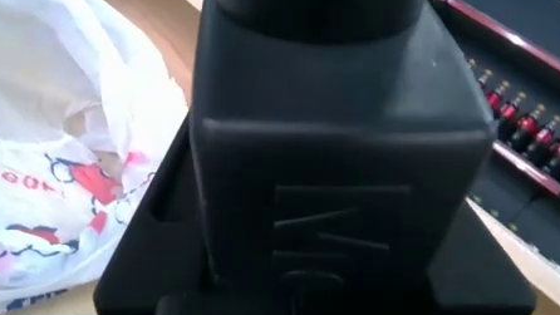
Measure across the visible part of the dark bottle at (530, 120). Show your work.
True size ≈ 22.7 cm
Endpoints: (511, 147), (543, 105)
Size in the image = √((543 - 511)² + (147 - 105)²) = 53 px
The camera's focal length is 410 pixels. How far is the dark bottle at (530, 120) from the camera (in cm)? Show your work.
Distance from the camera = focal length × true size / size in the image = 410 × 22.7 / 53 = 175.6 cm
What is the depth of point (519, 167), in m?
1.72
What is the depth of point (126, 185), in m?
0.33
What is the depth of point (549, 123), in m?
1.73
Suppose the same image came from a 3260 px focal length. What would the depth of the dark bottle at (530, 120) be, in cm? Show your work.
Distance from the camera = focal length × true size / size in the image = 3260 × 22.7 / 53 = 1396.3 cm
